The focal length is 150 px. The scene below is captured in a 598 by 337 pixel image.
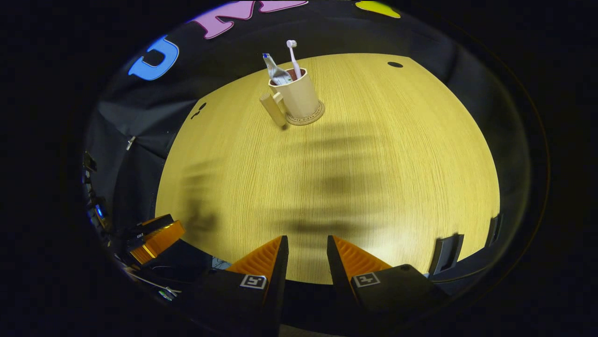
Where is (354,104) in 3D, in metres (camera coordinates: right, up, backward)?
(0.117, 0.166, -0.279)

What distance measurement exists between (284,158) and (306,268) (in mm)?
224

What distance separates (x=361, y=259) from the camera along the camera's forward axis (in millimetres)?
91

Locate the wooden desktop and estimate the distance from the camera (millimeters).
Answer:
[373,178], 214 millimeters

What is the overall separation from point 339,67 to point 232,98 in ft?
1.281

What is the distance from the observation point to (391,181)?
7.96 inches

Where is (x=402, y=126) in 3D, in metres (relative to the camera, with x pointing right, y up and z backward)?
(0.196, 0.099, -0.225)

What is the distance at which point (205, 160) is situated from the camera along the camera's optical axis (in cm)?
37.4

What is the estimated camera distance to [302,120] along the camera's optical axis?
29.7cm

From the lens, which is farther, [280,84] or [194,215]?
[194,215]

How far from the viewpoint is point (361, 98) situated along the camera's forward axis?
0.280 m

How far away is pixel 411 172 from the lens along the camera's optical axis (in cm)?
19.4

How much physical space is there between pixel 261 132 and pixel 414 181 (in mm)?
330

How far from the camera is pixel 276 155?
29.1cm

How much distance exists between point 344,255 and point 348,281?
34 mm

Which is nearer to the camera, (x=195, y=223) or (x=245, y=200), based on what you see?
(x=245, y=200)

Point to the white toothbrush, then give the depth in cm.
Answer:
(297, 70), 23.3 cm

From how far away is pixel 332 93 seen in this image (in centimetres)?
31.2

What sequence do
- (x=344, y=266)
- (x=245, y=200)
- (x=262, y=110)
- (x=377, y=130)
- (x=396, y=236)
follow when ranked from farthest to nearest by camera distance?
(x=262, y=110) > (x=245, y=200) > (x=377, y=130) > (x=396, y=236) > (x=344, y=266)

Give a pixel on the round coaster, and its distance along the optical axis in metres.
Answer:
[306, 119], 0.295 metres

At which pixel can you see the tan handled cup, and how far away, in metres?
(299,97), 0.245 metres
